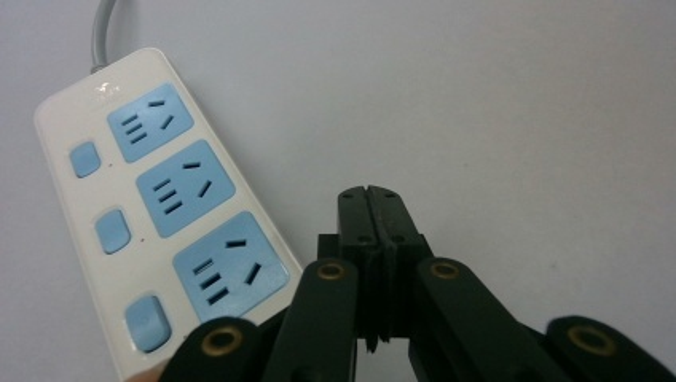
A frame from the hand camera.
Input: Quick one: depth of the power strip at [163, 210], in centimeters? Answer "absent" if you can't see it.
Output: 13.9
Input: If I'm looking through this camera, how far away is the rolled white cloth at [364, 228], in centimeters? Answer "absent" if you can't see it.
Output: absent
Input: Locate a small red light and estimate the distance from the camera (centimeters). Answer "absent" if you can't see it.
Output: absent
